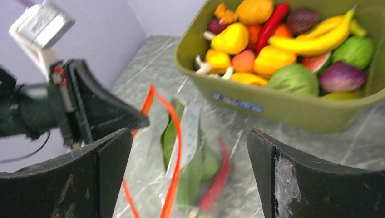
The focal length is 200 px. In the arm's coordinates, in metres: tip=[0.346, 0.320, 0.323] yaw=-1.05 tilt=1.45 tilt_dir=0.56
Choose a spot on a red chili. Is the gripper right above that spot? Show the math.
Red chili: pixel (218, 179)
Where the gripper would land: (244, 197)
Gap right in the image ≈ -0.047 m
Gap up in the image ≈ 0.034 m
Image right, in the arm's axes = (cos(yaw), sin(yaw)) = (cos(-1.05), sin(-1.05)) = (0.498, -0.867)
Image up, in the arm's axes = (-sin(yaw), cos(yaw)) = (0.867, 0.498)
Move = gap right · image right + gap up · image up = -0.047 · (0.498, -0.867) + 0.034 · (0.867, 0.498) = (0.006, 0.058) m
Target = tip + move = (0.346, 0.320) + (0.006, 0.058) = (0.352, 0.378) m
Length of the move = √(0.006² + 0.058²) = 0.058 m
Lined up (within 0.02 m)? 0.058 ≥ 0.02, so no
